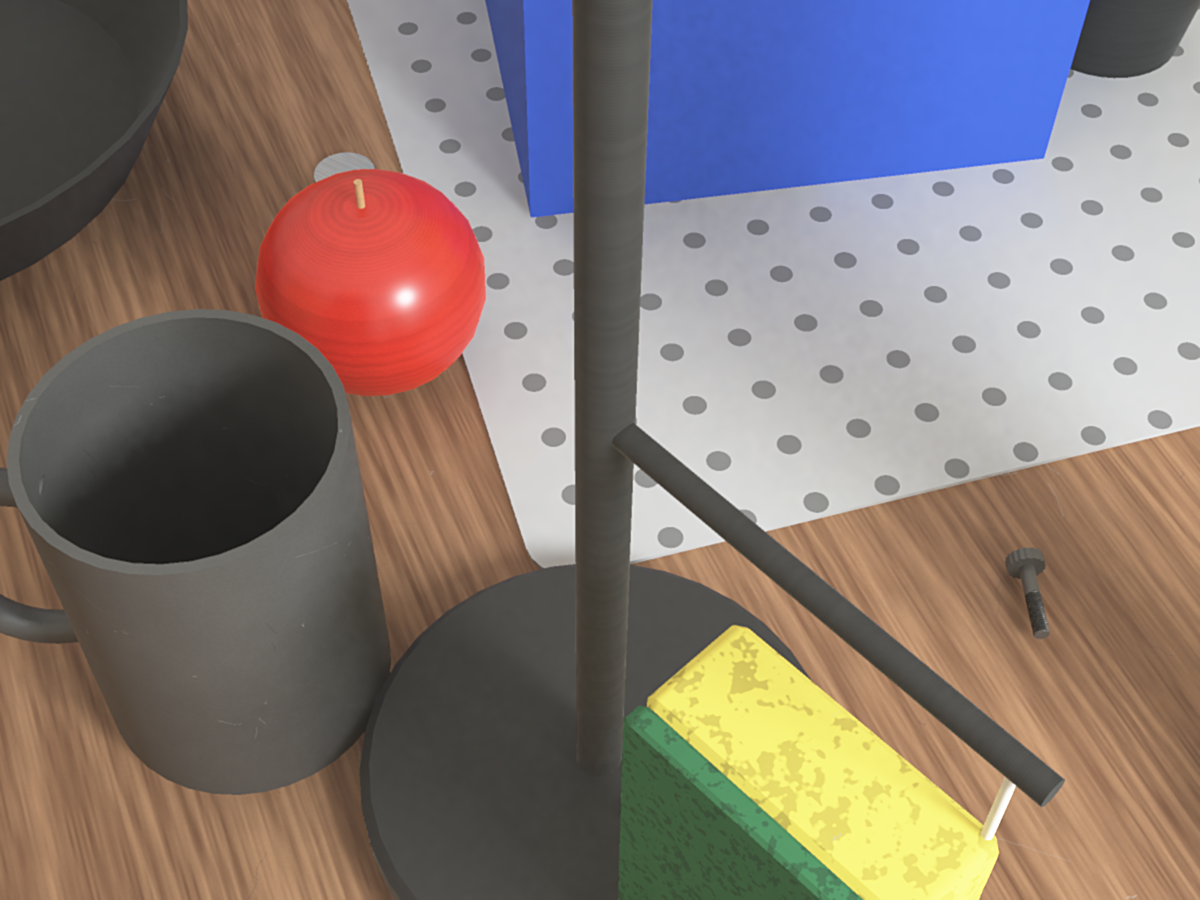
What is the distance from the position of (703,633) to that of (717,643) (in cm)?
14.5

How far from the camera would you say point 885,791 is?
0.333m

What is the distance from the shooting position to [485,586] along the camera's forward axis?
0.525m

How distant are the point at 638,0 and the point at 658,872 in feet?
0.668

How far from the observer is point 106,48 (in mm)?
678

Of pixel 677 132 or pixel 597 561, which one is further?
pixel 677 132

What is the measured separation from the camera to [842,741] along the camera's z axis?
13.38 inches

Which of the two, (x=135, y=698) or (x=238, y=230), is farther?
(x=238, y=230)

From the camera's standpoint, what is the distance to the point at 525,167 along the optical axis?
61.8 centimetres

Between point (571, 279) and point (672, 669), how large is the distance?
0.172 meters

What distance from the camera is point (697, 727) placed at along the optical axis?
0.342 m

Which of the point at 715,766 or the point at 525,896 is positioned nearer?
the point at 715,766

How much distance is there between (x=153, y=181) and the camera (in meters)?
0.637

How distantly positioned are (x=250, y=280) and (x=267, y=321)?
0.172 metres

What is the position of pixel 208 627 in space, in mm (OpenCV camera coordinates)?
(-96, 44, 411)

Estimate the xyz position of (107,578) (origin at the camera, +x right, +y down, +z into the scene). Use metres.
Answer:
(-0.116, 0.030, 0.395)

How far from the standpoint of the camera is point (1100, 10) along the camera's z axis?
64.8 centimetres
